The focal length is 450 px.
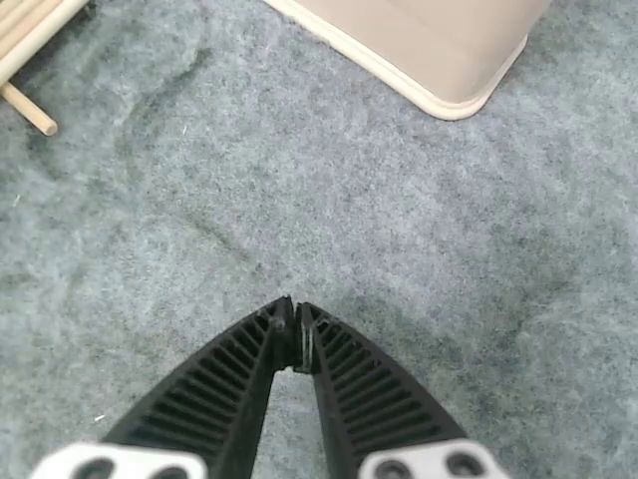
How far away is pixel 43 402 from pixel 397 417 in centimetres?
11.5

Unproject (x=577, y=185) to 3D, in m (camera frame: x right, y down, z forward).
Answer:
(0.103, -0.023, 0.187)

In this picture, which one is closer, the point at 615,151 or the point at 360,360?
the point at 360,360

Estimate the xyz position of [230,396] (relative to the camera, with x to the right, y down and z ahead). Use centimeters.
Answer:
(-2.1, 3.3, 9.4)

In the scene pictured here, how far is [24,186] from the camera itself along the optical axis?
6.22 inches

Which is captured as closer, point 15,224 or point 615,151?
point 15,224

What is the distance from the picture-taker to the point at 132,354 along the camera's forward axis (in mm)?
146

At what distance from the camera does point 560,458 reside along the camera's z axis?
15.3cm

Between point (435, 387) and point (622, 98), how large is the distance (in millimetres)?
157

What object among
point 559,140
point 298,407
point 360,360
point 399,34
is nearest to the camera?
point 360,360

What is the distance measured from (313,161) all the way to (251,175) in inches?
0.97

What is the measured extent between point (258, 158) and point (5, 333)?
10.2 centimetres

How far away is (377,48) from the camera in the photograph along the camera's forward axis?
18.3cm

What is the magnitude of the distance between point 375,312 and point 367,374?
6.4 cm

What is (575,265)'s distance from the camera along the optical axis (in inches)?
6.92

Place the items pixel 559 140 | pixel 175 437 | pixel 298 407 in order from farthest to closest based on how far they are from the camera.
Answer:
1. pixel 559 140
2. pixel 298 407
3. pixel 175 437

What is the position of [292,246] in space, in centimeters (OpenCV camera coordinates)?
(-1.4, 0.3, 16.5)

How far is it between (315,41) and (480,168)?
88mm

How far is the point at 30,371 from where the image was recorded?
14.1 cm

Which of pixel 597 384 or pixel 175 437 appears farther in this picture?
pixel 597 384

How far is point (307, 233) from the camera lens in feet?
0.549

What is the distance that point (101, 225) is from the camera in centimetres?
15.7

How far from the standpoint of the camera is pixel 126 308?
150mm
